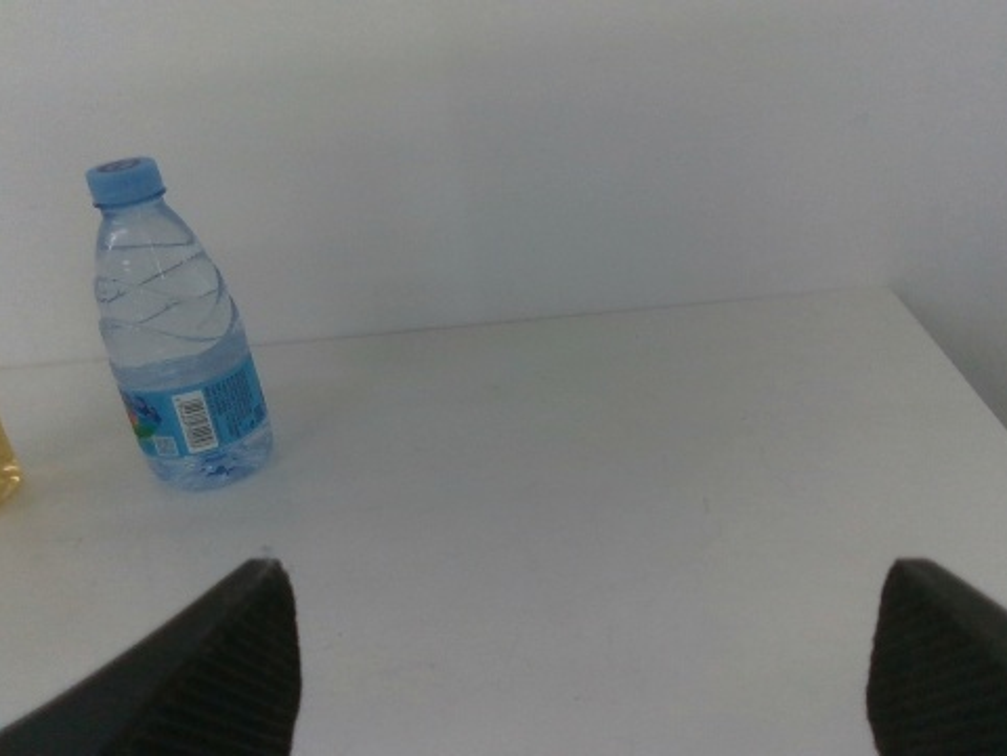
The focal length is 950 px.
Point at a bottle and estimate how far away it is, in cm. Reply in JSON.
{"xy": [173, 334], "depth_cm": 46.0}
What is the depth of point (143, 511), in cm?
48.2
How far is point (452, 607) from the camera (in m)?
0.396
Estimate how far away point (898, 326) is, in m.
0.598
